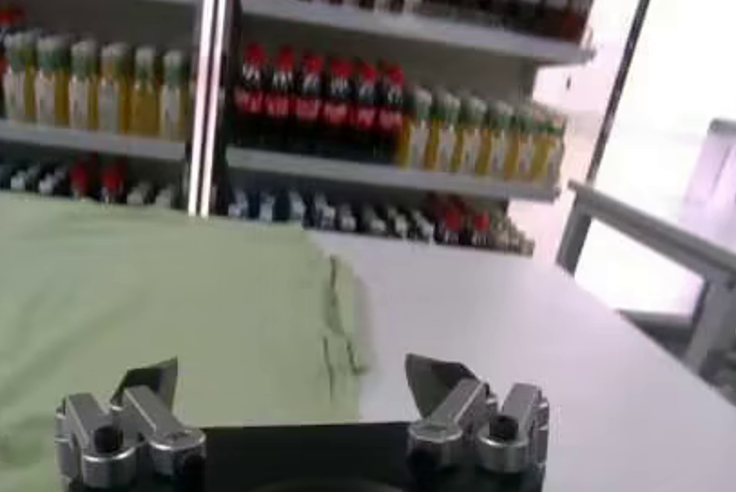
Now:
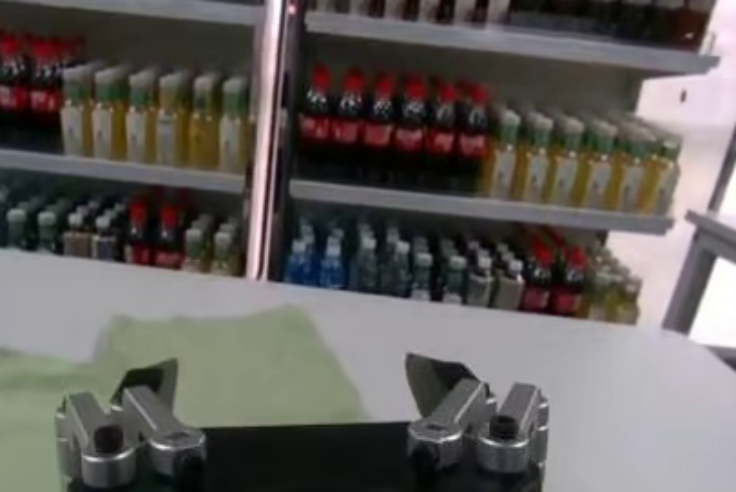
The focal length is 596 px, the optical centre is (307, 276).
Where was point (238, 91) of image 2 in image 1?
[178, 64]
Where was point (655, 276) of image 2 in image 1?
[545, 238]
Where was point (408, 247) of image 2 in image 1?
[335, 212]
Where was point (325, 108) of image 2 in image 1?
[259, 82]
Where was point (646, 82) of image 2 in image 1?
[538, 70]
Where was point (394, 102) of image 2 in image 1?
[321, 79]
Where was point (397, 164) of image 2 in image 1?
[325, 136]
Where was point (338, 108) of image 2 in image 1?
[271, 83]
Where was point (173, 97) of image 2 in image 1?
[114, 67]
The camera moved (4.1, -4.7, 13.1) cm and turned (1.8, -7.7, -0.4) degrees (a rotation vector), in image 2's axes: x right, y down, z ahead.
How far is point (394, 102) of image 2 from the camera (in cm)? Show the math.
Same point in image 1: (321, 79)
Lens distortion: small
Corrected for the turn = (321, 79) rotated by (-1.8, 7.7, 0.4) degrees = (403, 98)
Disparity in x = 403 - 394 = 9 px, too small to triangulate
Depth by eye ≈ 131.3 cm
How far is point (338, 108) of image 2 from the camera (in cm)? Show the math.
Same point in image 1: (271, 83)
Lens distortion: small
Corrected for the turn = (271, 83) rotated by (-1.8, 7.7, 0.4) degrees = (352, 103)
Disparity in x = 352 - 338 = 14 px
Pixels from centre = 352 - 307 = 45 px
Depth = (focal length × move right - pixels from centre × move ahead) / disparity = (596 × 4.1 - 45 × 13.1) / 14 = (2443.6 - 589.5) / 14 = 1854.1 / 14 = 132.4 cm
